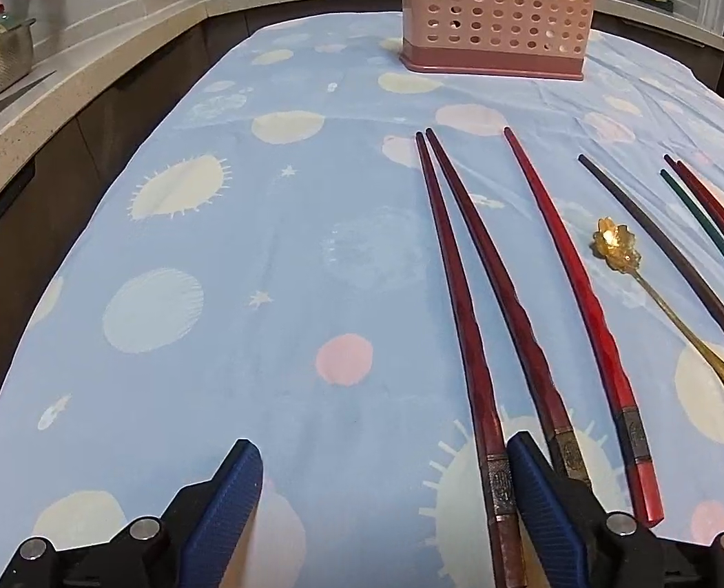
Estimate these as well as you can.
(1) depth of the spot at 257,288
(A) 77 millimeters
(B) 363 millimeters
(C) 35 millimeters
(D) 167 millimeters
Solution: D
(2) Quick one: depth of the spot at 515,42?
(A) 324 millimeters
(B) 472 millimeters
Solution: A
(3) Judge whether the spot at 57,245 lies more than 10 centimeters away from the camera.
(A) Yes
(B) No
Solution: A
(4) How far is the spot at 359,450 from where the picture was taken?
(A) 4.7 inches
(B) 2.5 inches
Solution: A
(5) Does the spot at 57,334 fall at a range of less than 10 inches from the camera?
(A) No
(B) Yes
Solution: B
